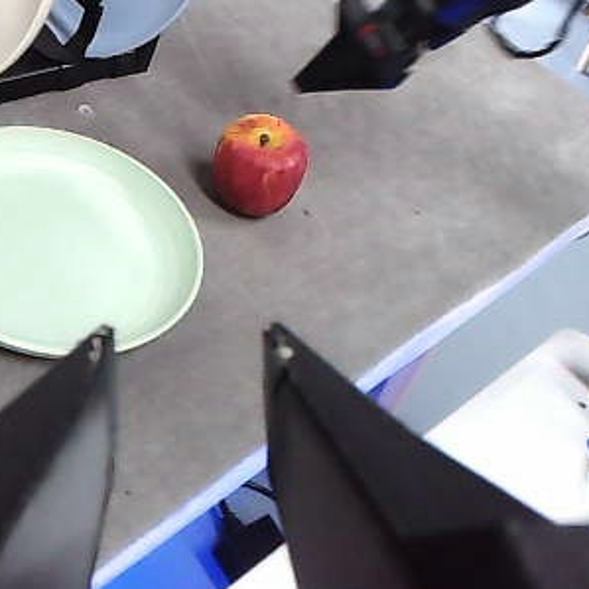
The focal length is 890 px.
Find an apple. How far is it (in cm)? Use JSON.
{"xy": [261, 152], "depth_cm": 64.7}
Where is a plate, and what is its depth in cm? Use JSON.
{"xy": [38, 233], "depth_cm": 59.3}
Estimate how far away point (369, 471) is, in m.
0.087
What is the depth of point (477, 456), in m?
0.581
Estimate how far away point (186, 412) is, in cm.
53.2
